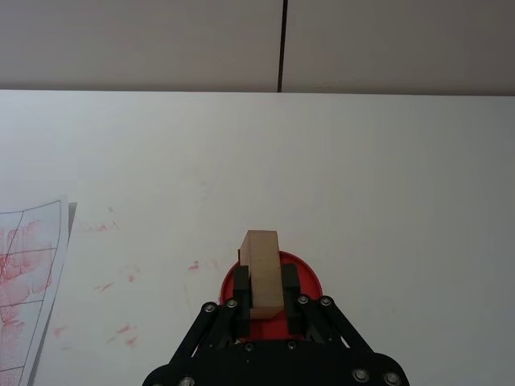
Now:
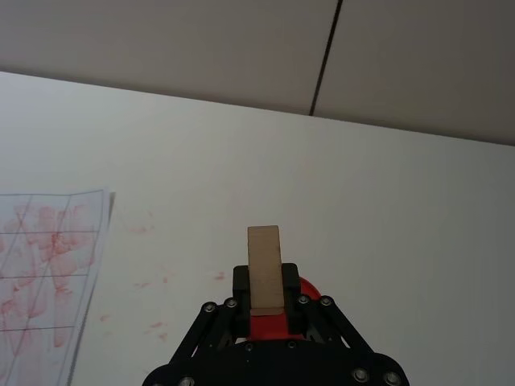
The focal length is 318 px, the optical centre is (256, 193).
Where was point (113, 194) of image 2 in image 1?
[74, 205]
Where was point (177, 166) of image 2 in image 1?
[144, 166]
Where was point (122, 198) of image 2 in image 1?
[83, 208]
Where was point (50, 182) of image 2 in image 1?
out of view
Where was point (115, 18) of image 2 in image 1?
[60, 18]
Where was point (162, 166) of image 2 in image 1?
[126, 169]
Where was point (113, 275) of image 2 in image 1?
[74, 295]
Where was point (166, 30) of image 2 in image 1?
[118, 25]
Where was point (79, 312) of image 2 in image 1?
[32, 345]
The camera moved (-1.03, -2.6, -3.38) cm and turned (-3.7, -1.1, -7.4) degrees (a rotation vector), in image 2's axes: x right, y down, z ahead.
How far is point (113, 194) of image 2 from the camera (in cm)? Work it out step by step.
In image 1: (74, 205)
Lens distortion: small
With the camera's turn undone = (74, 205) rotated by (3.7, 1.1, 7.4) degrees = (83, 162)
Parallax in y = 162 − 194 = -32 px
Pixels from centre = 162 − 193 = -31 px
Depth = (focal length × move down − pixels from centre × move ahead) ÷ parallax = (318 × (-2.6) − (-31) × (-3.38)) ÷ (-32) = (-826.8 − 104.78) ÷ (-32) = -931.58 ÷ (-32) = 29.1 cm
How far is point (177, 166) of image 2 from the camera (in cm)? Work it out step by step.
In image 1: (144, 166)
Lens distortion: small
With the camera's turn undone = (144, 166) rotated by (3.7, 1.1, 7.4) degrees = (156, 132)
Parallax in y = 132 − 166 = -34 px
Pixels from centre = 132 − 193 = -61 px
Depth = (focal length × move down − pixels from centre × move ahead) ÷ parallax = (318 × (-2.6) − (-61) × (-3.38)) ÷ (-34) = (-826.8 − 206.18) ÷ (-34) = -1032.98 ÷ (-34) = 30.4 cm
